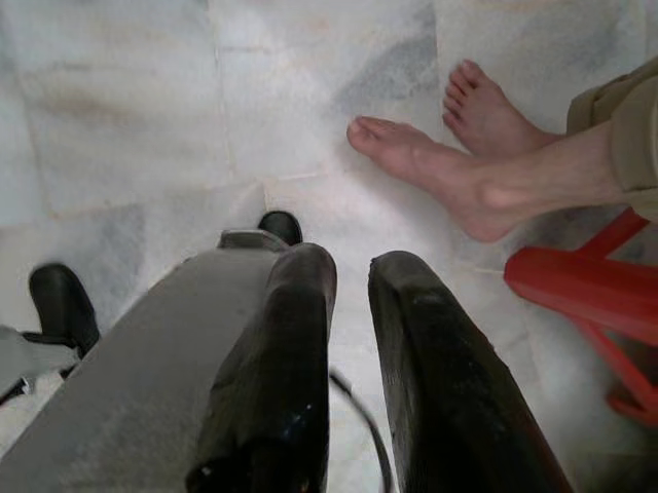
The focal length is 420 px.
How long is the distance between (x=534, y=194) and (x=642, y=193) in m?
0.101

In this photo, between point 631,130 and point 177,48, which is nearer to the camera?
point 631,130

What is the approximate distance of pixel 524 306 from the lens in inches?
26.24

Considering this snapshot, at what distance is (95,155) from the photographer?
1.945ft

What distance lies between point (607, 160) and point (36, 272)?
691mm

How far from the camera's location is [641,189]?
0.302 m

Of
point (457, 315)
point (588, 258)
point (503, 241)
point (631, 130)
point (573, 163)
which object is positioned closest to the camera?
point (457, 315)

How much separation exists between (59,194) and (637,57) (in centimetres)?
87.8

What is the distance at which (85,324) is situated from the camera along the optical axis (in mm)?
594

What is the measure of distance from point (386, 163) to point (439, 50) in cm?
23.4

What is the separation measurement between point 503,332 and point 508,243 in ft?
0.473

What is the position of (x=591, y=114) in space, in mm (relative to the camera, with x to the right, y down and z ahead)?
(273, -131, 430)

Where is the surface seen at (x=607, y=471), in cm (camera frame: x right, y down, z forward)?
(52.6, 43.6, 78.6)

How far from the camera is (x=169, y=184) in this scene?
603mm

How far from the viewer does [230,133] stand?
599 millimetres

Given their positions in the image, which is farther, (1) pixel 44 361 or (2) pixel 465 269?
(2) pixel 465 269

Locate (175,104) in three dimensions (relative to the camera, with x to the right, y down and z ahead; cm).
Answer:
(-21.6, -19.4, 58.9)

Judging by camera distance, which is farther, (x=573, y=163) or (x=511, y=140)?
(x=511, y=140)

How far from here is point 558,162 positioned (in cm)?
36.4

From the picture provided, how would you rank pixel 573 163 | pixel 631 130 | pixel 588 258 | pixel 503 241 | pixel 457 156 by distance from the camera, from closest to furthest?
1. pixel 631 130
2. pixel 573 163
3. pixel 457 156
4. pixel 588 258
5. pixel 503 241

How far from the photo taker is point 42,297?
576 millimetres

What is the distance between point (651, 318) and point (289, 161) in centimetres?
47.1

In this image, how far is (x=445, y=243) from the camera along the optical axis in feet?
2.104
